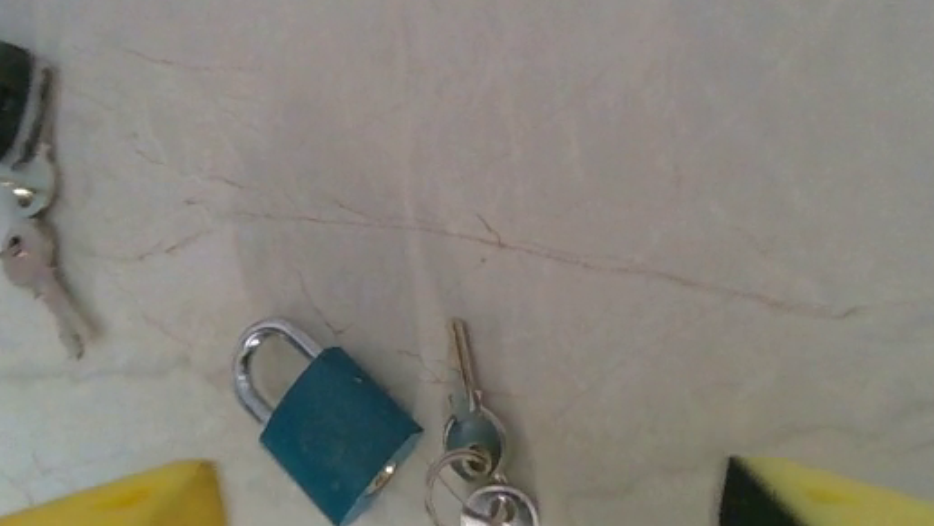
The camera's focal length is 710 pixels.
Exceeds 0.051 m in width: the small blue padlock?
1: Yes
2: No
Answer: 2: No
i need the depth for the small blue padlock
1: 0.077 m
2: 0.132 m
Answer: 2: 0.132 m
